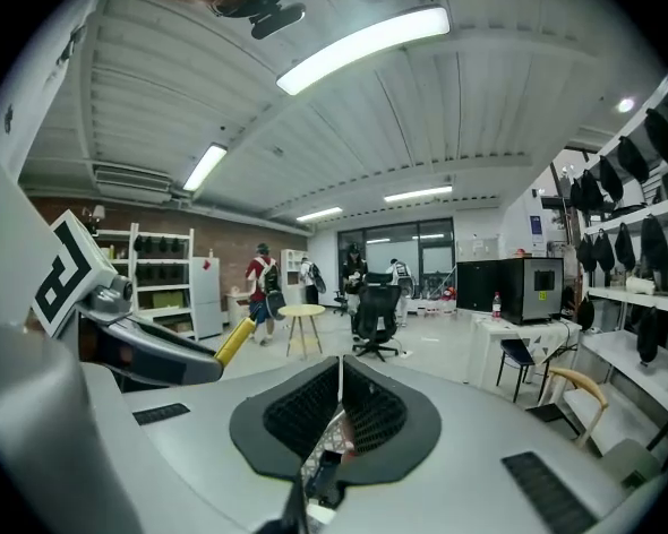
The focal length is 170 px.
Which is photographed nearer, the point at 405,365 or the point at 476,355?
the point at 476,355

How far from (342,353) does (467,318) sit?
2.91 m

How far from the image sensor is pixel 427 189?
8.191 feet

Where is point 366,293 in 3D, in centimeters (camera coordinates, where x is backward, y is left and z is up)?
(-186.8, -36.1, -29.7)

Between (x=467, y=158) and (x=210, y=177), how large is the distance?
12.789 ft

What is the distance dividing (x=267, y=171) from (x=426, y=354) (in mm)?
3683

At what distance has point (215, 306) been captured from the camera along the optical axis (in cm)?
283.1

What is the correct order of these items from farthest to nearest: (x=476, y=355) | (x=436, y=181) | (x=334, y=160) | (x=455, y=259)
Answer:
(x=455, y=259), (x=436, y=181), (x=334, y=160), (x=476, y=355)

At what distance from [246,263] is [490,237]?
5871 mm

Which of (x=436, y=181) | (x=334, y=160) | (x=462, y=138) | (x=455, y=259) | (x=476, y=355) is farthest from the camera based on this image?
(x=455, y=259)

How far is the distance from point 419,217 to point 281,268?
403.1 cm

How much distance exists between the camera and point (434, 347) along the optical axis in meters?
2.12

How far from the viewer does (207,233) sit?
319.6 centimetres

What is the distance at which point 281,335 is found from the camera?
302.2cm

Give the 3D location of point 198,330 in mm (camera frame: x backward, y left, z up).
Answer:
(-2516, 2455, -1132)

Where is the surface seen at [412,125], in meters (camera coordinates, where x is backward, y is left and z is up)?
(-1.595, -0.920, 1.706)

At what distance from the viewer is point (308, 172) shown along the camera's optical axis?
2696 millimetres

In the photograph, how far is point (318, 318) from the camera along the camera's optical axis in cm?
427.0

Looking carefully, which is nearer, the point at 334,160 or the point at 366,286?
the point at 366,286

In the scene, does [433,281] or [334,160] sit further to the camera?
[433,281]

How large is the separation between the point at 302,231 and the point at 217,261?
9.113 feet

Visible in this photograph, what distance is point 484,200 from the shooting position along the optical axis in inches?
121.39

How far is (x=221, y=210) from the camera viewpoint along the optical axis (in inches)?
125.38
